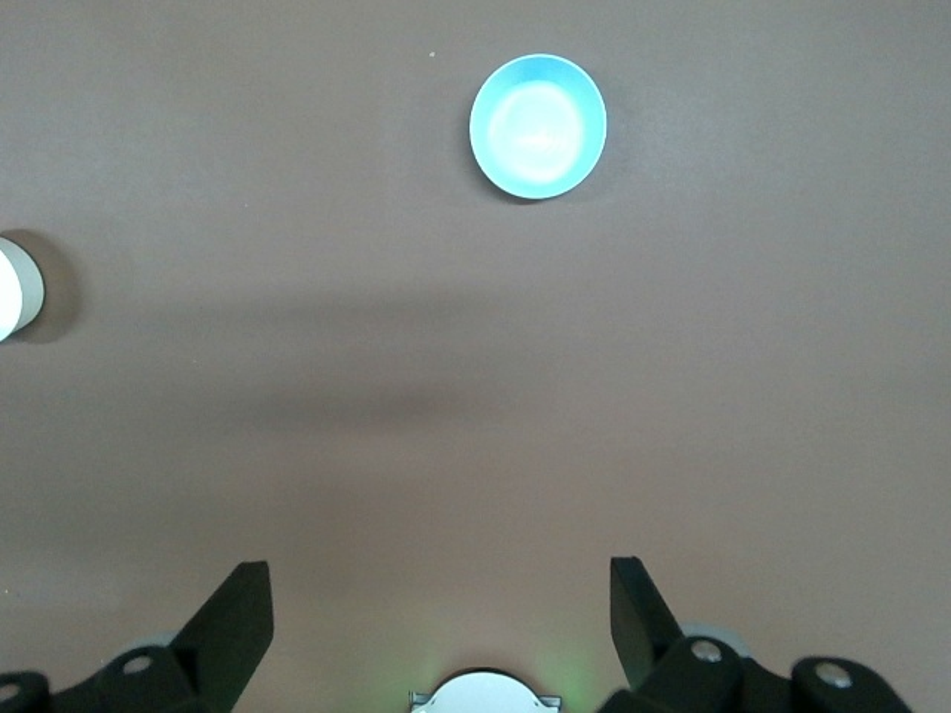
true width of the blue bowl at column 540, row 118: 4.8 inches
